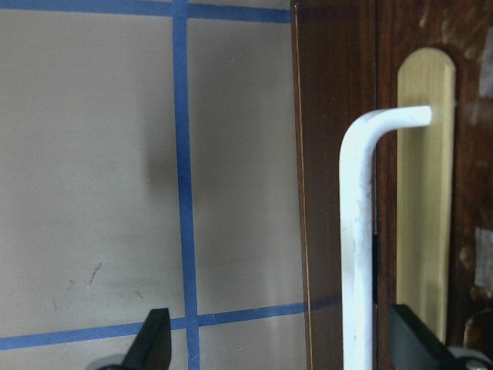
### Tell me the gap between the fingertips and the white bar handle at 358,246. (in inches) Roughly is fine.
2 inches

